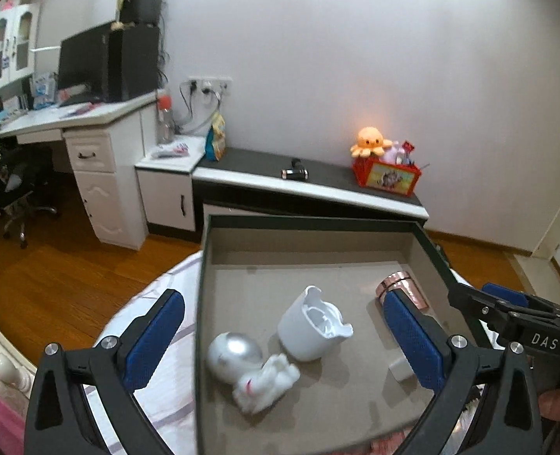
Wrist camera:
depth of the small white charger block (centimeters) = 18
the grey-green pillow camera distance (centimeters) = Not in the image.
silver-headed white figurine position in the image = (249, 366)
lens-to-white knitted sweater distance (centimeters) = No white knitted sweater in this image.
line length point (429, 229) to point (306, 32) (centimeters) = 156
